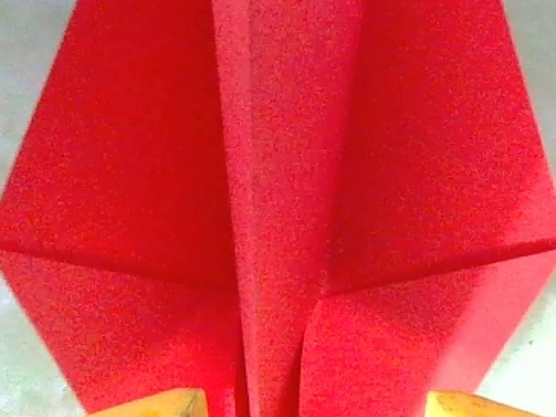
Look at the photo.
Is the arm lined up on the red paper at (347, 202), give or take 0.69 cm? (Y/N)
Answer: N
